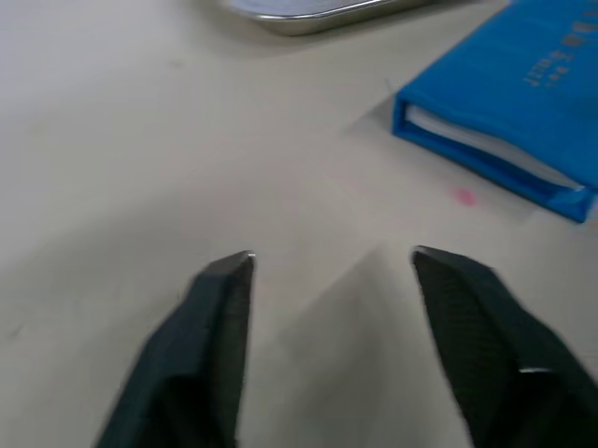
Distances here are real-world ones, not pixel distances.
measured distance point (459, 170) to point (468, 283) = 9.2 cm
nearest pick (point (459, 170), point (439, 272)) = Point (439, 272)
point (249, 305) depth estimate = 8.6 cm
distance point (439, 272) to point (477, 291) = 1.4 cm
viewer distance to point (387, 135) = 16.2 cm
